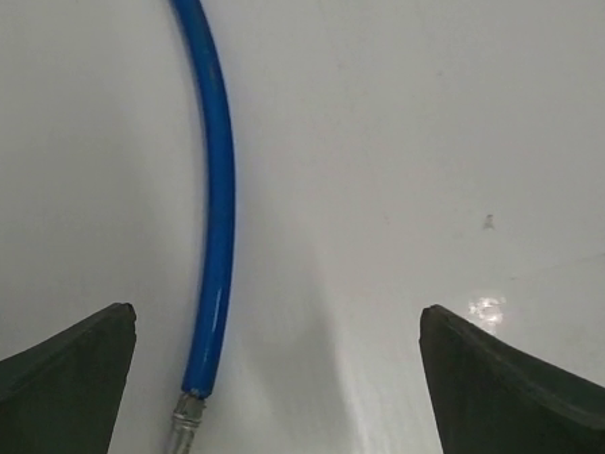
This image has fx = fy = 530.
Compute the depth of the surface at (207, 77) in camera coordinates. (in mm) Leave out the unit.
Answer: 225
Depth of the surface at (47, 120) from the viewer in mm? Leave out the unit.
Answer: 218
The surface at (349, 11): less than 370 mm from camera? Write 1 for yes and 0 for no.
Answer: 1
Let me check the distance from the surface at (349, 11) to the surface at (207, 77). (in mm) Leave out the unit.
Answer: 80
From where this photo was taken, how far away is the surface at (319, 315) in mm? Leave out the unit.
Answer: 218
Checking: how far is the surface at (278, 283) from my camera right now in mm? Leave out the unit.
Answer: 218
